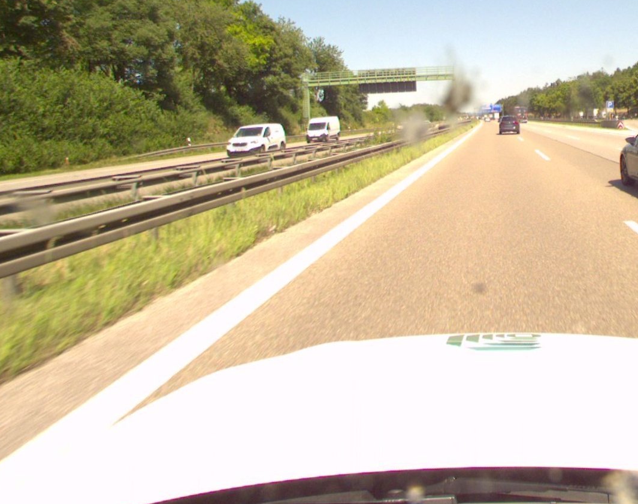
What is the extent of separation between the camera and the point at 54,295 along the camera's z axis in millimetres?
5247

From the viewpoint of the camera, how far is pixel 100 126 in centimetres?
4397

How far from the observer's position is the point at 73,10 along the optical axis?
4920cm

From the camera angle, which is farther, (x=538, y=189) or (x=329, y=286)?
(x=538, y=189)

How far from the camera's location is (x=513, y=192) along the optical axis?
38.5ft

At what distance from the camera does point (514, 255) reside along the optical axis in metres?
6.43

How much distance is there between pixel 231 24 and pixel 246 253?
64080mm

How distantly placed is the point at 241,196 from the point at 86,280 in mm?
3108

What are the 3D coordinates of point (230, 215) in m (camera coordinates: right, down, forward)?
(-1.06, -0.51, 8.37)

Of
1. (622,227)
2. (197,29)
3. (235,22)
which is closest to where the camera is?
(622,227)

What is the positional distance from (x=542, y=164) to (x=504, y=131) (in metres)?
29.3

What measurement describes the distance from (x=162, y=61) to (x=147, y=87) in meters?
2.62

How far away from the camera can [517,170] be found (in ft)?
53.7

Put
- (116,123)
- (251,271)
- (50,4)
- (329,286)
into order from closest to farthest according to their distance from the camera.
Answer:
1. (329,286)
2. (251,271)
3. (50,4)
4. (116,123)

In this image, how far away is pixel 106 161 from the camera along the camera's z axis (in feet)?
127

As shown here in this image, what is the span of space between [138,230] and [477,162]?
618 inches

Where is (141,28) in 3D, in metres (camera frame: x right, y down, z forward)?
(-13.98, -17.94, 50.35)

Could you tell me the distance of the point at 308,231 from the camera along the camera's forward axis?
8.80 m

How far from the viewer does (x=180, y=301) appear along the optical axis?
19.5ft

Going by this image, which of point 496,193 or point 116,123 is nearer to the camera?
point 496,193

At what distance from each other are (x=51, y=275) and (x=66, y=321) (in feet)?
5.63

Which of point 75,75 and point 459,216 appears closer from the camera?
point 459,216

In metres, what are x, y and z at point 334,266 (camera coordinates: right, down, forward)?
(0.22, 0.15, 6.69)
